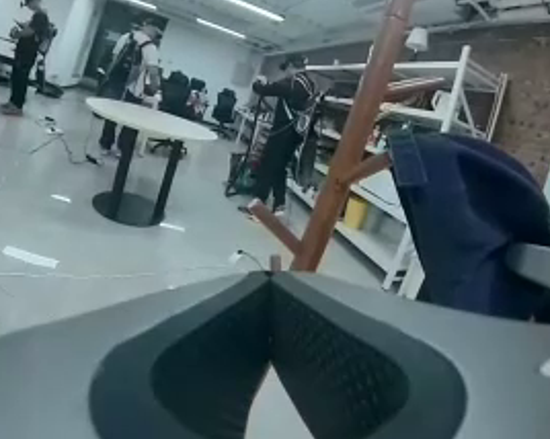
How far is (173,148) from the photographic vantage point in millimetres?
2168

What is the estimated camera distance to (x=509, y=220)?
0.705 ft

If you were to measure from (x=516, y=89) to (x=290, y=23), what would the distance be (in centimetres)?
410.1

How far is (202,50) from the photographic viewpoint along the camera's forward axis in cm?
507.8

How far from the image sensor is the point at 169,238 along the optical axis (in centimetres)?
214.3

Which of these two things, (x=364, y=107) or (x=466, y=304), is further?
(x=364, y=107)

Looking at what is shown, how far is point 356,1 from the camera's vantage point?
3085 mm

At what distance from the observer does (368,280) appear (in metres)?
2.50

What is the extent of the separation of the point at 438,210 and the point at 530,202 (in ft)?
0.27

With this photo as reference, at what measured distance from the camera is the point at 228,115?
544.7 centimetres

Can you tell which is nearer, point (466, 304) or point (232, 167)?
point (466, 304)

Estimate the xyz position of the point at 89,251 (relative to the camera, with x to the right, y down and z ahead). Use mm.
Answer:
(-1062, 231, 1689)

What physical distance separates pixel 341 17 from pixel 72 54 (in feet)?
15.44

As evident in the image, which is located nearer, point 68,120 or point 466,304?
point 466,304

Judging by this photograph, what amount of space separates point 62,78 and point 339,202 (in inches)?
234.97

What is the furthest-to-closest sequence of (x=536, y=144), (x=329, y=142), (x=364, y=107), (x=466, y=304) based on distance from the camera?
1. (x=329, y=142)
2. (x=536, y=144)
3. (x=364, y=107)
4. (x=466, y=304)

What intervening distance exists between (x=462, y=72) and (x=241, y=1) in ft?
11.26

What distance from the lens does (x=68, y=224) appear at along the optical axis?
1805 millimetres

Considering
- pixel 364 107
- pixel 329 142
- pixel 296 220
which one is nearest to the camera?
pixel 364 107

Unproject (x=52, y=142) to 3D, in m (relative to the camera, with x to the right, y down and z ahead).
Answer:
(-2.371, -0.685, 2.798)

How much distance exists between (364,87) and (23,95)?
14.857ft

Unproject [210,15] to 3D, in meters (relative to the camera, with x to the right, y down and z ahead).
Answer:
(-1.181, -3.595, 4.639)

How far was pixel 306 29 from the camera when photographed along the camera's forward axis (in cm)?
486.9
